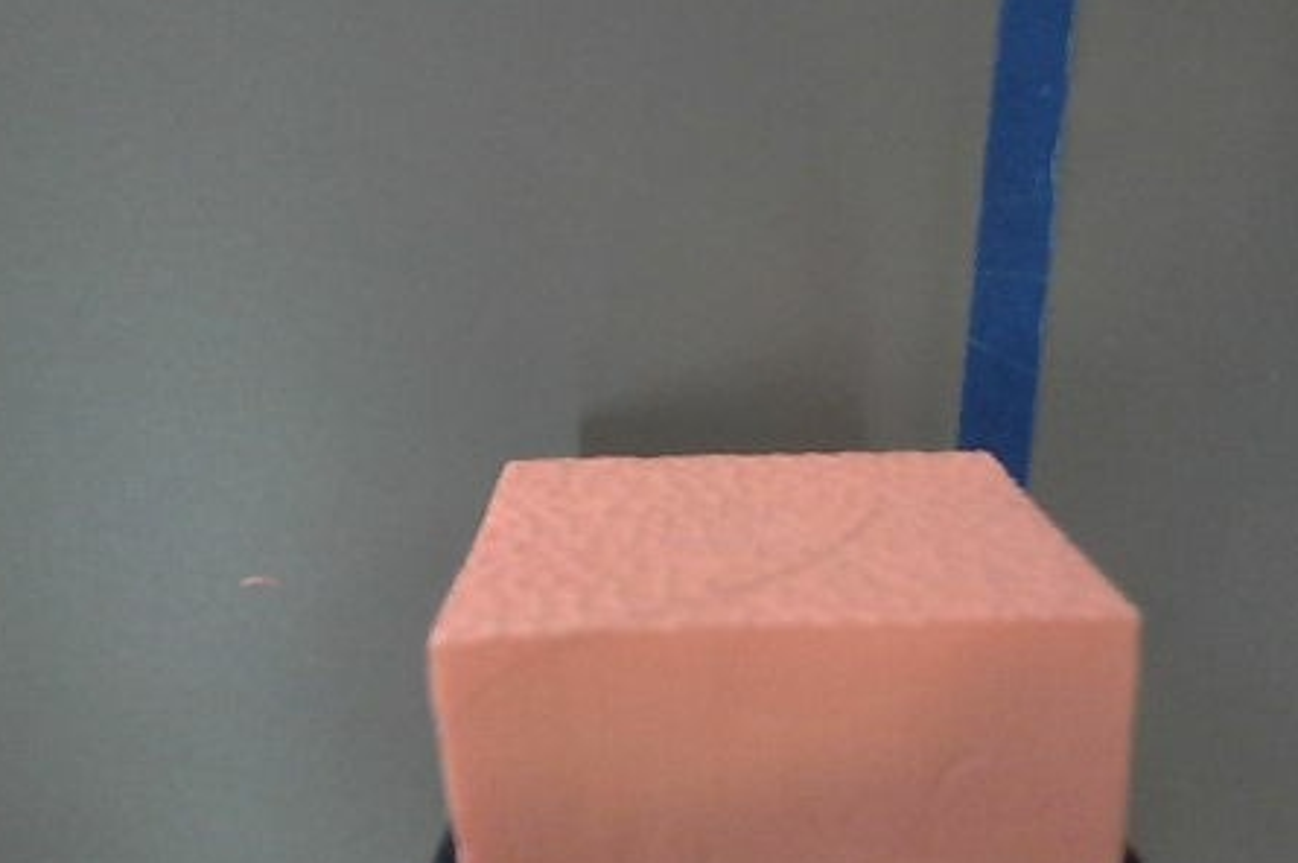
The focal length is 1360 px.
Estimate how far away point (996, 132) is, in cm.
17.9
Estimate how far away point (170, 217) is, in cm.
18.6
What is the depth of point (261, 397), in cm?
18.8
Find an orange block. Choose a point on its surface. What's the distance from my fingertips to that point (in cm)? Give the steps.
Where the fingertips would meet: pixel (765, 834), depth ~ 16.0 cm
Orange block: pixel (786, 718), depth ~ 11.9 cm
Ahead = object depth - fingertip depth = 11.9 - 16.0 = -4.1 cm
Right of the fingertips ~ -0.1 cm
Down from the fingertips ~ -2.5 cm
Straight-line distance = sqrt(ahead**2 + right**2 + down**2) = sqrt((-4.1)**2 + (-0.1)**2 + (-2.5)**2) = 4.8 cm
